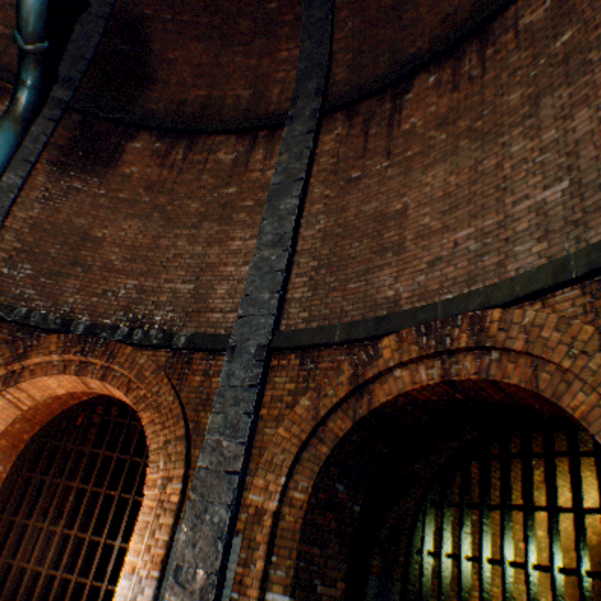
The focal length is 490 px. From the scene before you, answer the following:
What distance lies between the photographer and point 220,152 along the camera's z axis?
994 centimetres

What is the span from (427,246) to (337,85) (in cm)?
492

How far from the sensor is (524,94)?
6.42 meters

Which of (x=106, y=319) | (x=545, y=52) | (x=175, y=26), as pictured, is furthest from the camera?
(x=175, y=26)

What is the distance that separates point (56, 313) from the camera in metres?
8.01

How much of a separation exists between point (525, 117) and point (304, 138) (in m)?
3.96

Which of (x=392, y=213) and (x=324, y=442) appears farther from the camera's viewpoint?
(x=392, y=213)

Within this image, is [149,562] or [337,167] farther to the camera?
[337,167]

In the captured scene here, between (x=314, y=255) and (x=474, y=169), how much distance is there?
2470mm

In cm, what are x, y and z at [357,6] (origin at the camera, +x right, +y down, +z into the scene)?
(108, -589, 1033)

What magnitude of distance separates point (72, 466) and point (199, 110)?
8.05 metres

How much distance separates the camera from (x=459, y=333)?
5255mm

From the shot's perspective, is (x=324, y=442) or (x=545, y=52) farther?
(x=545, y=52)

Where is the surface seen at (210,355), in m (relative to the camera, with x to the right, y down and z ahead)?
(-1.42, 0.87, 7.36)

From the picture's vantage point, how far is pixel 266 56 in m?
10.9

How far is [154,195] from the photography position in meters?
9.48

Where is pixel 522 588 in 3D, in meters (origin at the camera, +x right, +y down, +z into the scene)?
(4.27, 5.62, 9.65)

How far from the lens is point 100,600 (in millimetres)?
8071

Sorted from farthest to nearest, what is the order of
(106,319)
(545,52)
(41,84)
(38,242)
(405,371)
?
(41,84) > (38,242) > (106,319) > (545,52) > (405,371)

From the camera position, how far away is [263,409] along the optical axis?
652 cm

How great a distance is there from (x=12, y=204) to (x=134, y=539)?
255 inches

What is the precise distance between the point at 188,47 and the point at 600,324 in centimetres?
1054

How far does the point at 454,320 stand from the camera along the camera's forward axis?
17.6 ft
